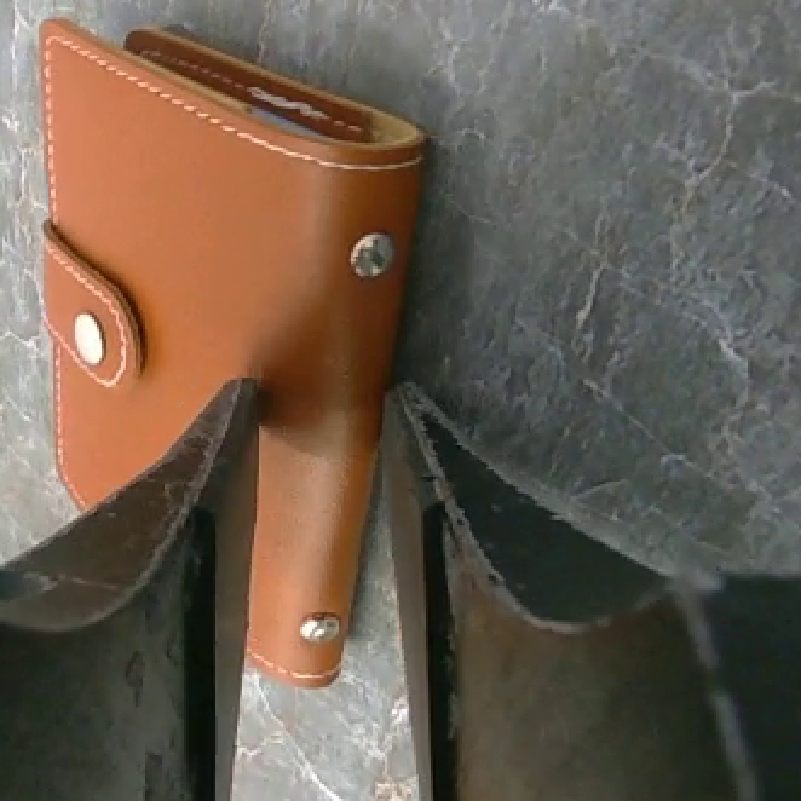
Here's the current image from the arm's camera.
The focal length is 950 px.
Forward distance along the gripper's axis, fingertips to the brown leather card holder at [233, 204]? The brown leather card holder at [233, 204] is 14 millimeters ahead.
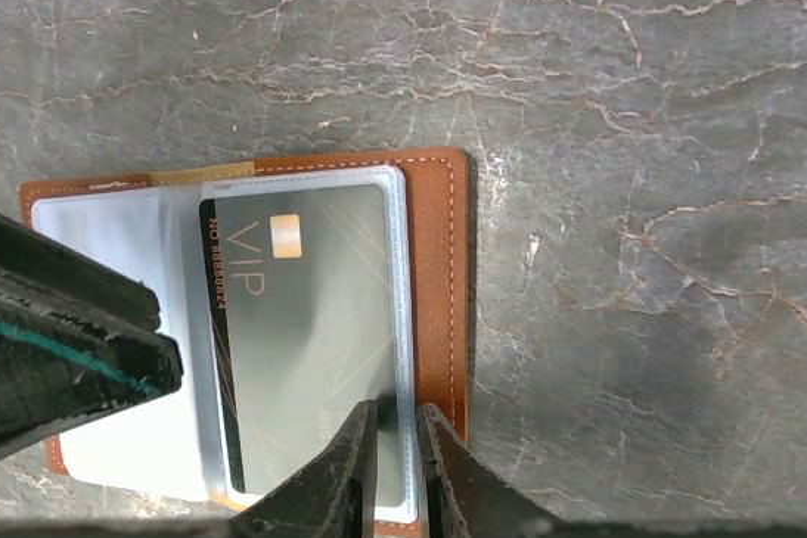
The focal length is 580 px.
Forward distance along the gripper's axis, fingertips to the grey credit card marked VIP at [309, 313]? The grey credit card marked VIP at [309, 313] is 24 millimeters ahead.
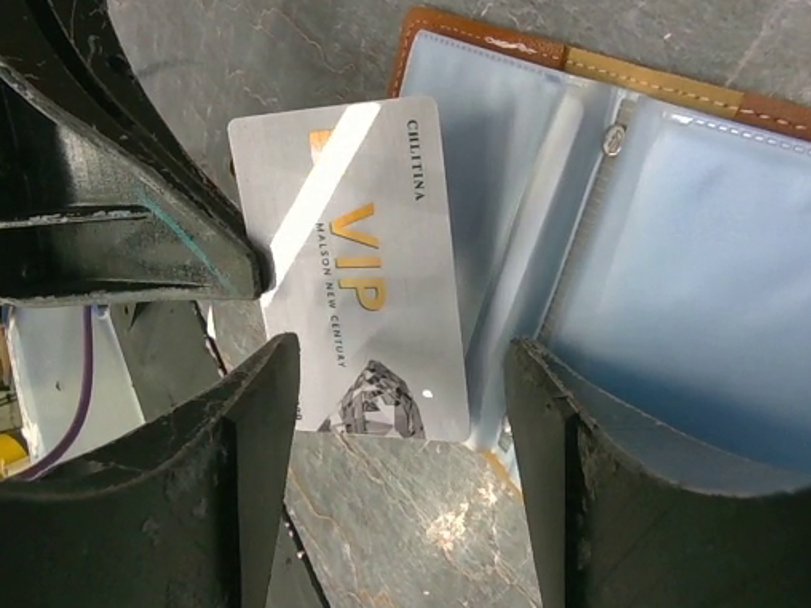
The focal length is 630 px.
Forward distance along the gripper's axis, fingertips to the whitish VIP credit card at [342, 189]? The whitish VIP credit card at [342, 189] is 29 millimeters ahead.
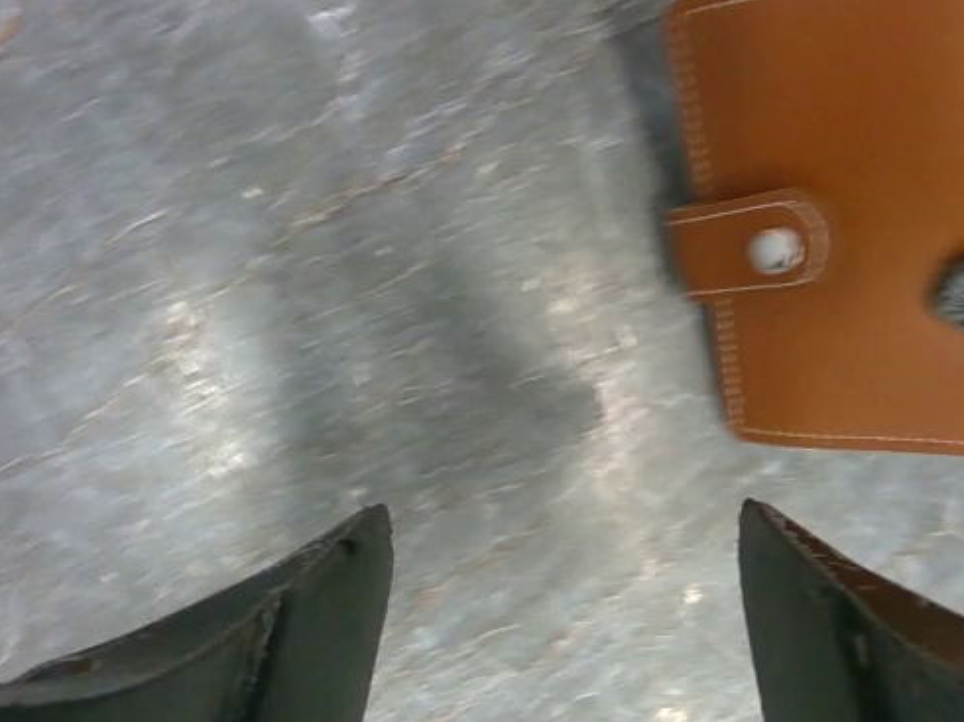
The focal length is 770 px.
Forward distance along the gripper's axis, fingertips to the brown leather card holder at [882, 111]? The brown leather card holder at [882, 111] is 55 millimeters ahead.
